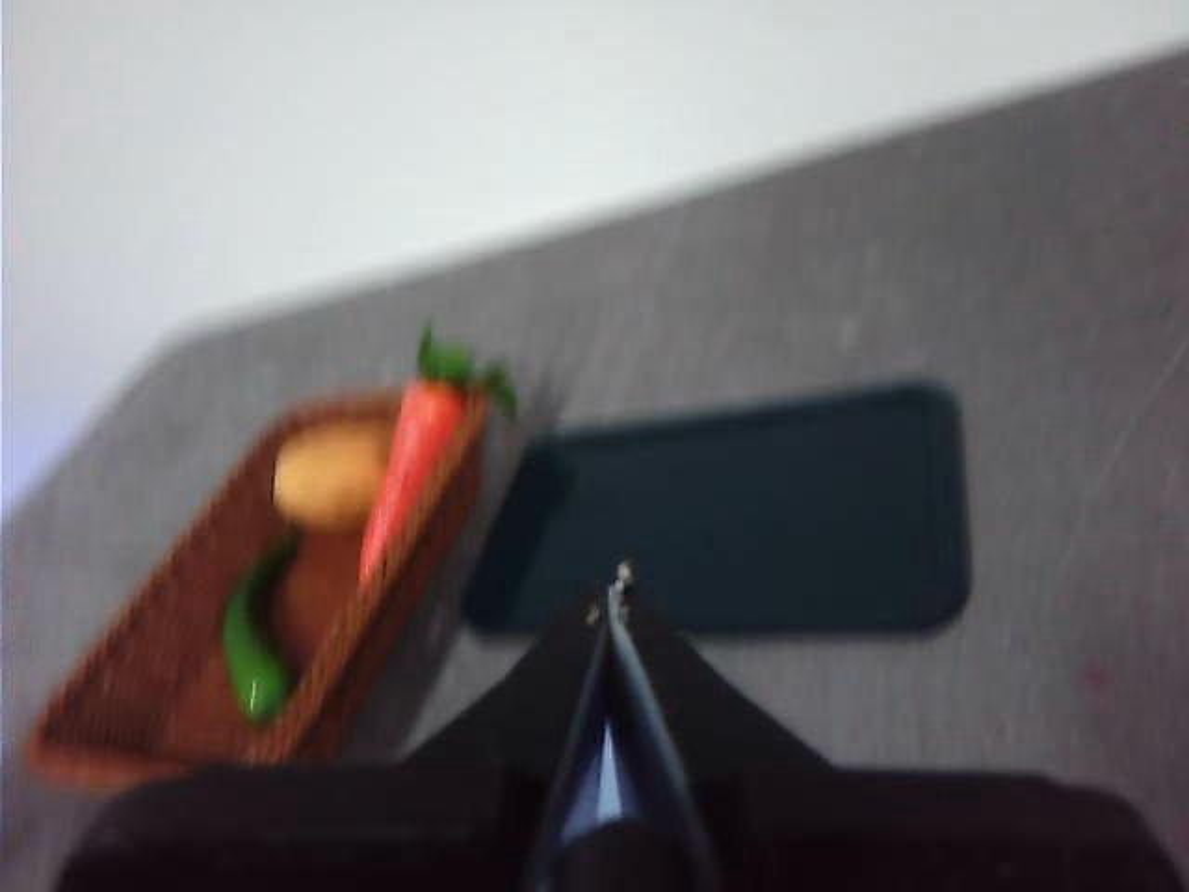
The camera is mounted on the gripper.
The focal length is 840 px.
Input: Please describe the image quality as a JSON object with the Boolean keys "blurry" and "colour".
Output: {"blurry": true, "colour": true}
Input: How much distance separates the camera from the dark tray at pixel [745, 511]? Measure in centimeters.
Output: 44.8cm.
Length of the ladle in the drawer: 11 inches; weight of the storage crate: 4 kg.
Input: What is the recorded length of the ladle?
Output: The recorded length of the ladle is 11 inches.
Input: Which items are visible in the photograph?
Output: The photograph shows a brown basket holding a carrot, a green chili pepper and a yellowish potato-like item, along with a dark flat rectangular object and a dark gripper, on a grey surface.
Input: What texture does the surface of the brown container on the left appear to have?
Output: A woven texture
